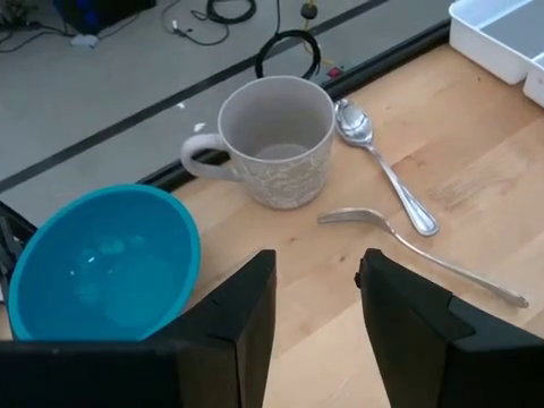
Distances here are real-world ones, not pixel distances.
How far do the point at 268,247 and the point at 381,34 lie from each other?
1.795 meters

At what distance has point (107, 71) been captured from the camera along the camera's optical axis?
6.277 feet

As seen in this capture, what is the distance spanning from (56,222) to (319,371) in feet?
0.842

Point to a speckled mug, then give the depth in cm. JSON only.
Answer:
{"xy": [280, 138], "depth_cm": 39.6}

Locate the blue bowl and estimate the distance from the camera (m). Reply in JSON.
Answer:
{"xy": [104, 261], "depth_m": 0.346}

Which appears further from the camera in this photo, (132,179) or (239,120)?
(132,179)

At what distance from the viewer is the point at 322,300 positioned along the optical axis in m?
0.326

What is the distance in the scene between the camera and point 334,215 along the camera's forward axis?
0.364 meters

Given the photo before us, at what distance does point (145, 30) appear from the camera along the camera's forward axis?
206.9 centimetres

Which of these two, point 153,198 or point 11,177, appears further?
point 11,177

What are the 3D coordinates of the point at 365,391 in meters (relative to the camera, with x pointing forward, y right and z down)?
(0.284, 0.074, 0.148)

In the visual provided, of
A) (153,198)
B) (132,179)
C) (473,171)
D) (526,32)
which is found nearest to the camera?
(153,198)

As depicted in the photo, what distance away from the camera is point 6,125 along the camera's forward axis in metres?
1.793

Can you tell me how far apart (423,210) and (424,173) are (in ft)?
0.152

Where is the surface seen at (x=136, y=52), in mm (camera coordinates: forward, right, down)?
(1971, -719, -803)

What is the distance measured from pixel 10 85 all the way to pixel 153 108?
2.816 ft

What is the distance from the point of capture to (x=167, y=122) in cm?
167.0

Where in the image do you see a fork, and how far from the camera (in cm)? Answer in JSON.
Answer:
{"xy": [462, 271], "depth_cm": 31.9}

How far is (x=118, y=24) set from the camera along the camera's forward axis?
213.3 centimetres

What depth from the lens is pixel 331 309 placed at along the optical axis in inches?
12.63
